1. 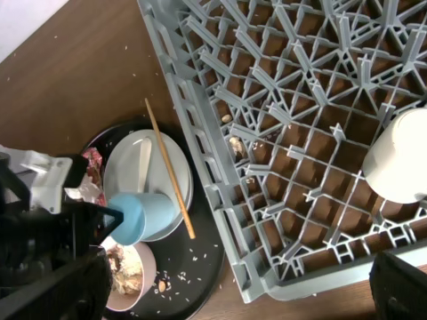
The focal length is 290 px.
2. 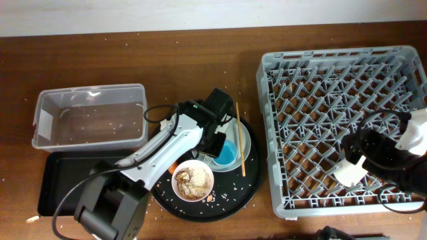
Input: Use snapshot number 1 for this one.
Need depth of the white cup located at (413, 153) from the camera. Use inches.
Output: 10.0
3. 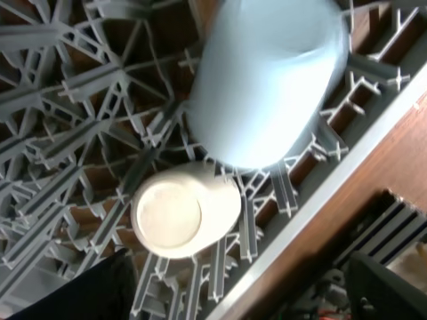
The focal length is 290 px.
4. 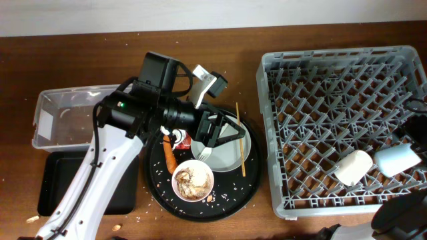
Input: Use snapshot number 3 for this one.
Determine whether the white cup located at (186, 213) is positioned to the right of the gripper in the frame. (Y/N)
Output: N
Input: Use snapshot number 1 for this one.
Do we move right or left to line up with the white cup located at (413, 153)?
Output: right
